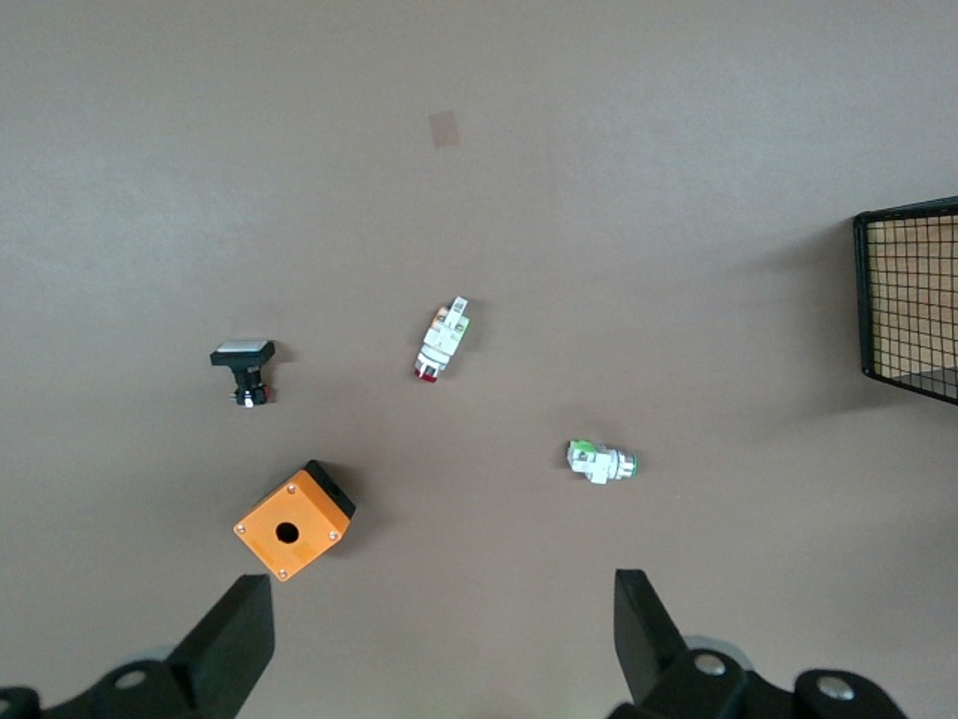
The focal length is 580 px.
What is the lateral distance, with direction, from the gripper tips to the orange box located at [294, 519]? In centimetres, please. If something is missing from the image, reply "can't see it".
16.4 to the left

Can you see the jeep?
no

